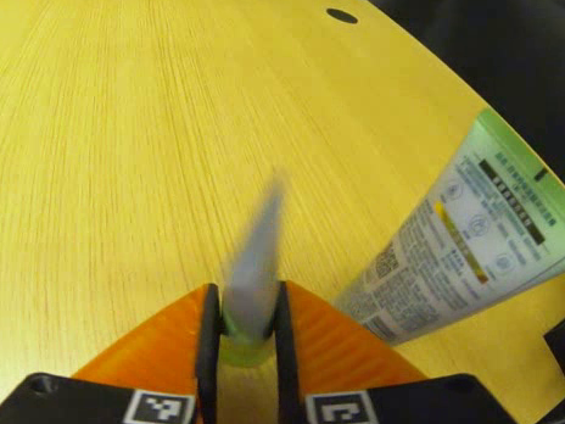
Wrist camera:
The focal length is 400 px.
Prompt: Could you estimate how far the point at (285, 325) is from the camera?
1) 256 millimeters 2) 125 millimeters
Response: 2

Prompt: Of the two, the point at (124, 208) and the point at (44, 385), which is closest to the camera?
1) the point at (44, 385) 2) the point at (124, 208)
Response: 1

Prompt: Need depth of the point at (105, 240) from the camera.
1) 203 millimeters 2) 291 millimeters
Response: 1

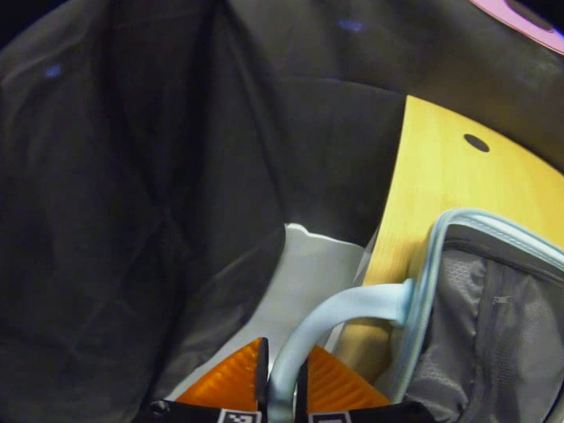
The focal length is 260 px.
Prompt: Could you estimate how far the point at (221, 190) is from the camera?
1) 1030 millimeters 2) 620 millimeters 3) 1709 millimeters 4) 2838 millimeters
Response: 2

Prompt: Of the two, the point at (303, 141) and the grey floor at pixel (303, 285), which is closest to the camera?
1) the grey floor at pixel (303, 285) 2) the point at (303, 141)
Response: 2

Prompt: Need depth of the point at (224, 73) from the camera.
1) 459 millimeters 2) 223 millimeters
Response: 1

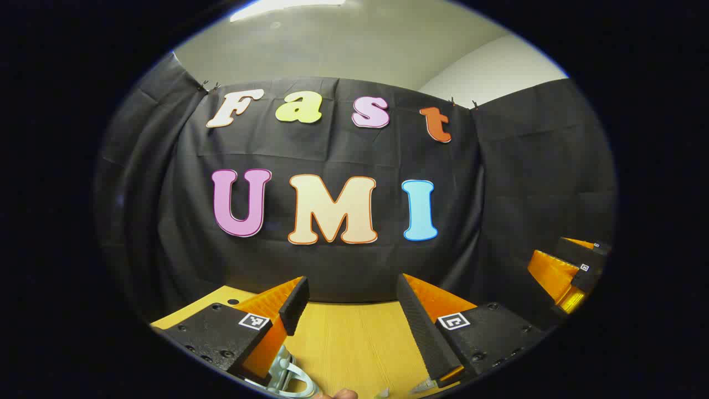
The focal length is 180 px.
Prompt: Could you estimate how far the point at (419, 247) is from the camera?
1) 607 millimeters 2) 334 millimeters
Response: 1

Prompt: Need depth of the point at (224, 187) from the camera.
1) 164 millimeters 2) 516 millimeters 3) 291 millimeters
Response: 2

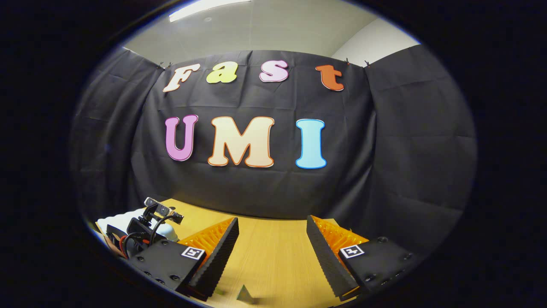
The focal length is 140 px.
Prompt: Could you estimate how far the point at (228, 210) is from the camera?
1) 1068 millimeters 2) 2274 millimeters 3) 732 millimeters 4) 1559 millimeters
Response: 3

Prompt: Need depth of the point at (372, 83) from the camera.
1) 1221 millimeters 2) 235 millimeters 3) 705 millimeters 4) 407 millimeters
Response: 3

